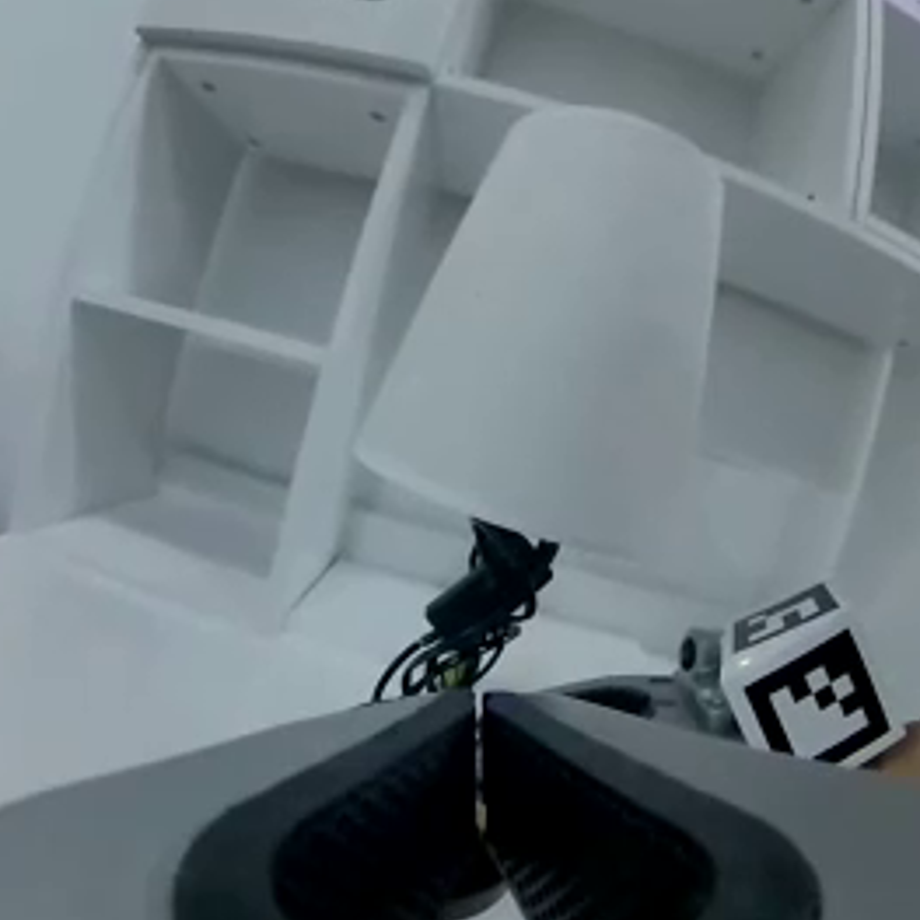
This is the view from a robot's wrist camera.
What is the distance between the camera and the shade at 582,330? 182 mm, roughly.
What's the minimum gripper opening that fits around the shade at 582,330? Just about 113 mm.
